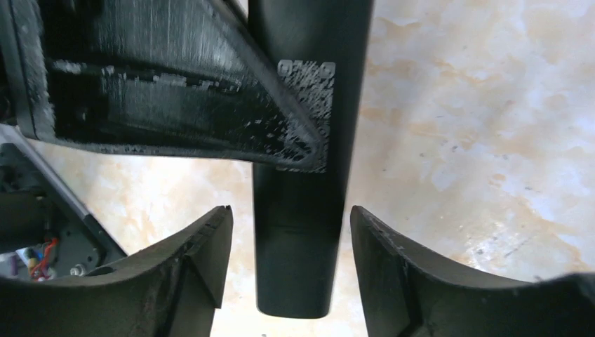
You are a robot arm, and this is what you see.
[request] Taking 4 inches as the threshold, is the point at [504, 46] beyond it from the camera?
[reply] Yep.
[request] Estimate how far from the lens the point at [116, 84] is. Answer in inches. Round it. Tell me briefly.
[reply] 3 inches from the camera.
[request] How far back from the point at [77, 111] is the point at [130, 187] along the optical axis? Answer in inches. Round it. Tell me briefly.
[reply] 8 inches, approximately.
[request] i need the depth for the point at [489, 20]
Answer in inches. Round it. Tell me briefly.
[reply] The camera is 7 inches from the point at [489, 20].
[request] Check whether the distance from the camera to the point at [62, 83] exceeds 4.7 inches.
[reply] Nope.
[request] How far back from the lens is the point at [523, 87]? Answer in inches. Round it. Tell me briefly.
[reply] It's about 7 inches away.
